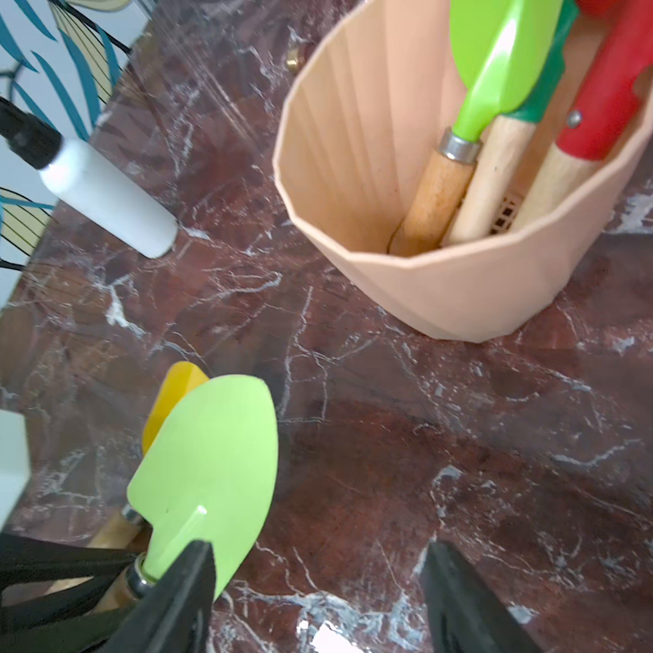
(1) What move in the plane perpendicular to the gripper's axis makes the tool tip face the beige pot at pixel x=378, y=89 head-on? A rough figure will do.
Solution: right by 1 in / up by 4 in
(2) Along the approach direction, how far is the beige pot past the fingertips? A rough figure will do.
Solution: approx. 7 in
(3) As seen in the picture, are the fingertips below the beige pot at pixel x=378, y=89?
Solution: yes
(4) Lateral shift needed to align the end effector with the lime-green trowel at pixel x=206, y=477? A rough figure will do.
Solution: left by 2 in
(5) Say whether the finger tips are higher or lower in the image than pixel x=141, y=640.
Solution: higher
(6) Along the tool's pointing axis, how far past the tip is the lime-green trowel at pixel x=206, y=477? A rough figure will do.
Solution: approx. 3 in
